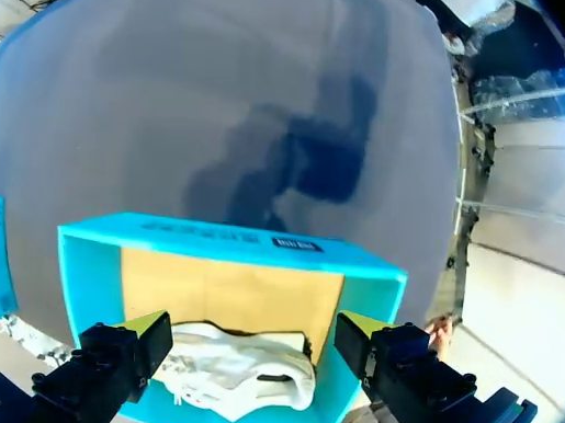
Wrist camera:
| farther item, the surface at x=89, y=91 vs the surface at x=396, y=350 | The surface at x=89, y=91. |
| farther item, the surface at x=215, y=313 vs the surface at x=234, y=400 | The surface at x=215, y=313. |
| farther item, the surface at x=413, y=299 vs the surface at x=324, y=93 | The surface at x=413, y=299. |
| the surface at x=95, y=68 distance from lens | 0.26 m. |
